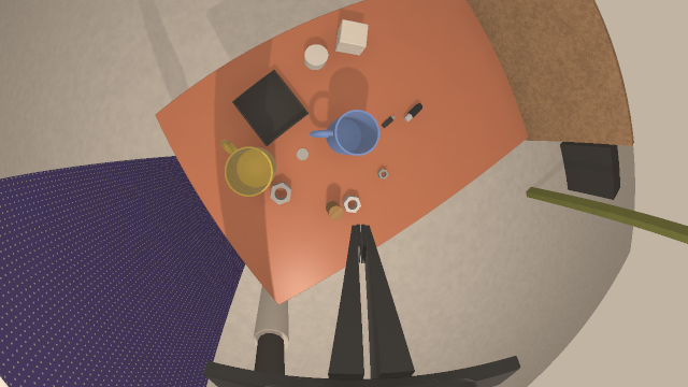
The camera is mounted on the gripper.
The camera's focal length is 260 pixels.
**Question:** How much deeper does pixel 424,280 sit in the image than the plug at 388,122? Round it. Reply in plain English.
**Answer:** 1.00 m more distance.

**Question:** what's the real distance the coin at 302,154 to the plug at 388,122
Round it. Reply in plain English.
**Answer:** Roughly 0.19 m in a straight line.

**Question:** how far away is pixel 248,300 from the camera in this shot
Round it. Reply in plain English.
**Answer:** Approximately 1.32 m.

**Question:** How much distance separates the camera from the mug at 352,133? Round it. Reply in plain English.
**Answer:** Maybe 0.51 m.

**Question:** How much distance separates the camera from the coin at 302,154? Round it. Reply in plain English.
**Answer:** Maybe 0.50 m.

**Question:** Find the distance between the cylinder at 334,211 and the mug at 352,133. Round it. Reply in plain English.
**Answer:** My estimate is 0.16 m.

